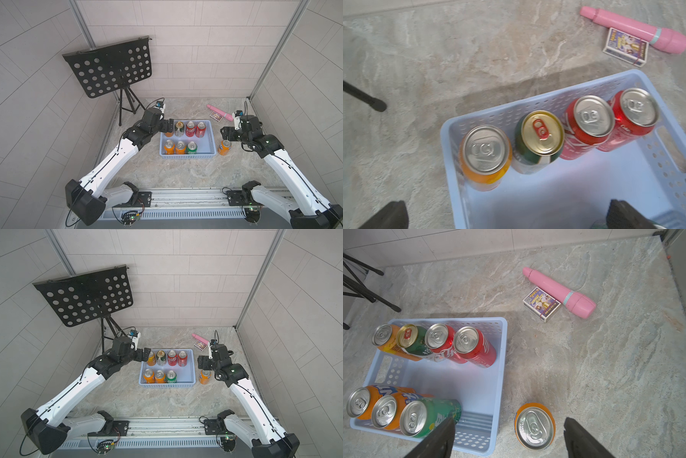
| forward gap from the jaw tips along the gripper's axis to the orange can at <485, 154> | 0.12 m |
